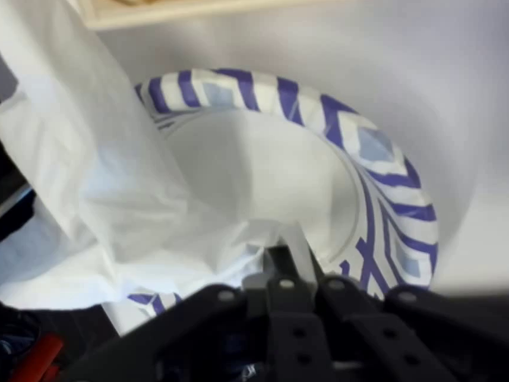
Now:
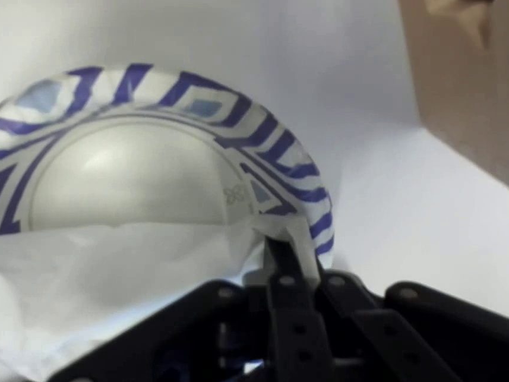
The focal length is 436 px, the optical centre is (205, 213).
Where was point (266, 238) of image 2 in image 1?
moved
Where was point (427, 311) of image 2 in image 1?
on the gripper
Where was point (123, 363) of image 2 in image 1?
on the gripper
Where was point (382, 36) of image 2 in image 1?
out of view
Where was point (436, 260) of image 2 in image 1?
out of view
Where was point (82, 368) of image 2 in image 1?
on the gripper
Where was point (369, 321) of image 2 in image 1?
on the gripper
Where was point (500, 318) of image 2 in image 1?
on the gripper
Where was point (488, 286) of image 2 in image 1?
out of view
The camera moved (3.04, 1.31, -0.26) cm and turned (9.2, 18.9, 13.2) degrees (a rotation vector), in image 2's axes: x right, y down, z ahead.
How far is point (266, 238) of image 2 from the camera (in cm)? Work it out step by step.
In image 1: it moved, so can't triangulate
Estimated depth ≈ 16.6 cm
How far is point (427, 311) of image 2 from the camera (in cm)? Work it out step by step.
In image 1: it moves with the camera, so can't triangulate
Estimated depth ≈ 11.3 cm
